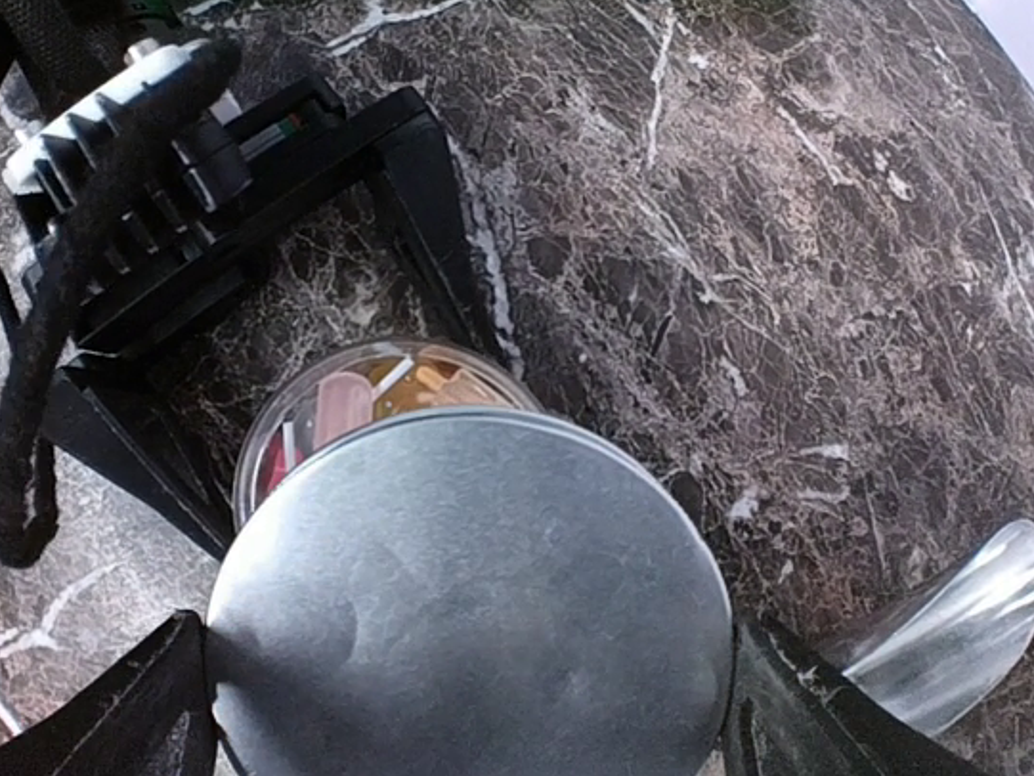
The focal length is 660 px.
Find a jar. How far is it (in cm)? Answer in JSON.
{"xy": [283, 417], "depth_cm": 16.3}
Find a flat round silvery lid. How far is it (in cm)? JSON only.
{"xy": [467, 610], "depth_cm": 8.7}
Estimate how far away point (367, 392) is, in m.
0.171
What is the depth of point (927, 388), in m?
0.228
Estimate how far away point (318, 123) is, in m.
0.161
